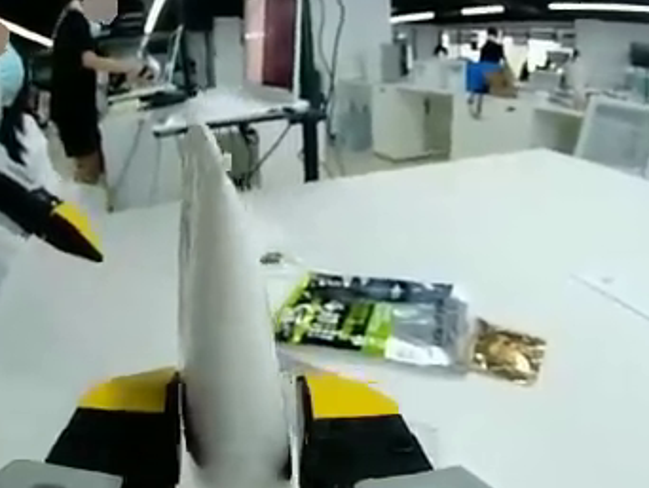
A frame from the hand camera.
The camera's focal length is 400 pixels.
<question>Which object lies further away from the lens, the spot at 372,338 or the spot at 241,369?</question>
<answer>the spot at 372,338</answer>
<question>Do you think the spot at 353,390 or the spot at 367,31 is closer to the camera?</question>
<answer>the spot at 353,390</answer>
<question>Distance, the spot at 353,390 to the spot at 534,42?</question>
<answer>roughly 625.2 centimeters</answer>
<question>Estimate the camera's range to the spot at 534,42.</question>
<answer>roughly 472.2 centimeters</answer>
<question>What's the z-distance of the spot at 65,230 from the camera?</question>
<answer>roughly 22.3 centimeters</answer>
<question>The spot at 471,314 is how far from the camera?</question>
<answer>roughly 33.1 centimeters</answer>
